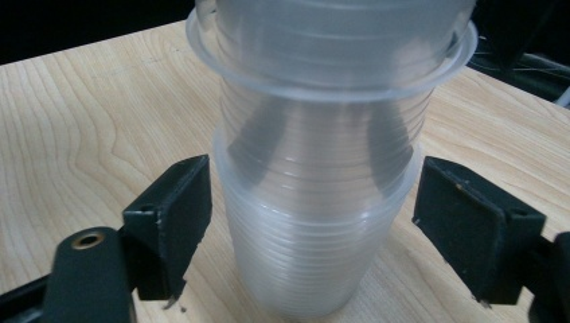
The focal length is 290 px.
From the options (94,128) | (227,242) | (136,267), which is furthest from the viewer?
(94,128)

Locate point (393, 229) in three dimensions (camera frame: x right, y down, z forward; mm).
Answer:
(68, 43, 184)

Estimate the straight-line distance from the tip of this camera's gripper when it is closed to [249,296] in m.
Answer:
0.081

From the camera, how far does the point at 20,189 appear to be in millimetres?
196

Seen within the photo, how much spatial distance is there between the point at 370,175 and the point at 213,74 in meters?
0.264

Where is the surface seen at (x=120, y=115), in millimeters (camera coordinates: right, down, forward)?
(-143, -40, 253)

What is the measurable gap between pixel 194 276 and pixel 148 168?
92mm

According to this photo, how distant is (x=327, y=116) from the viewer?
0.207ft

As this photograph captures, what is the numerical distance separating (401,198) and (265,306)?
9.6 centimetres

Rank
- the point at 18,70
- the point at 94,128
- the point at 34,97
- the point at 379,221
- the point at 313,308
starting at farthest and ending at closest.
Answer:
1. the point at 18,70
2. the point at 34,97
3. the point at 94,128
4. the point at 313,308
5. the point at 379,221

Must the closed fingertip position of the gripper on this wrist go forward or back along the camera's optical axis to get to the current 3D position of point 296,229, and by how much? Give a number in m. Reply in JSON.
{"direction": "back", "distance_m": 0.027}

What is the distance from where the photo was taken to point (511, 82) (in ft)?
4.574

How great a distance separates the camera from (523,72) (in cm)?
145.6

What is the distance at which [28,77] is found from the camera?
289mm

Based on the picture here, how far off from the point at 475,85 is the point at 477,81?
0.034 feet

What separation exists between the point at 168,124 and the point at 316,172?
0.206 meters

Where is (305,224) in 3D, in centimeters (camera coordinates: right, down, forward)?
(0.6, 1.8, 8.3)

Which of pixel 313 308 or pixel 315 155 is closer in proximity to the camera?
pixel 315 155

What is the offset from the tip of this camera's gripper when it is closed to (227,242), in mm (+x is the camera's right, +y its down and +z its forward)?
(-42, 42, 61)

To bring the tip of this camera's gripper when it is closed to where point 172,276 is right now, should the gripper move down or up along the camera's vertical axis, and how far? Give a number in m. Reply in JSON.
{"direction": "down", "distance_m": 0.022}

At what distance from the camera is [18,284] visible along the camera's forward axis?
15.2cm

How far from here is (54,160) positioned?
21.4cm

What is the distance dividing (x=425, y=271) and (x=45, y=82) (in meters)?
0.364

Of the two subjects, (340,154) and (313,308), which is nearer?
(340,154)

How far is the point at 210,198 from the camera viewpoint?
0.319ft

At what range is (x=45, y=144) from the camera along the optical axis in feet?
0.740
